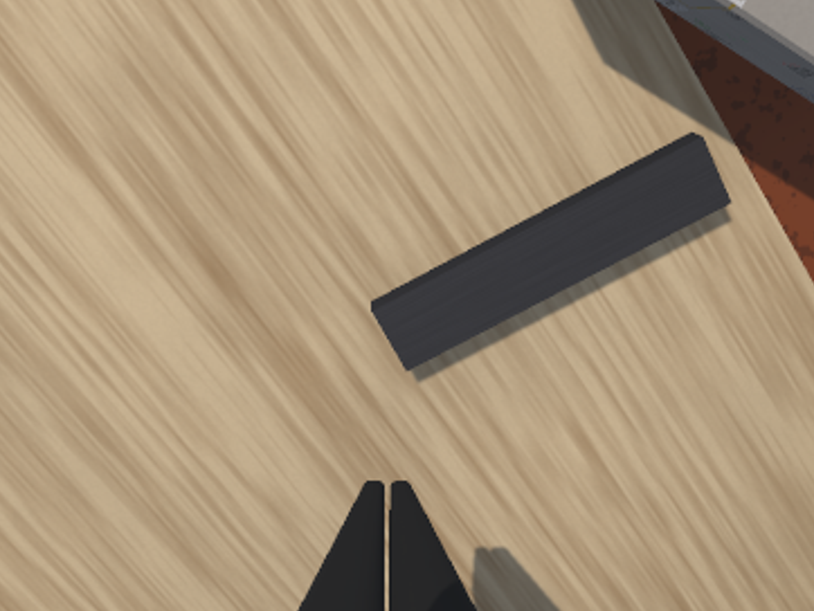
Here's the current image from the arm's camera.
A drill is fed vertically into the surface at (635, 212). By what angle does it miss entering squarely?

about 0°

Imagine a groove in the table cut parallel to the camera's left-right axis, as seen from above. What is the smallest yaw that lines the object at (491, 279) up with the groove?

about 28°

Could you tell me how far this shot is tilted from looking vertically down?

about 19°

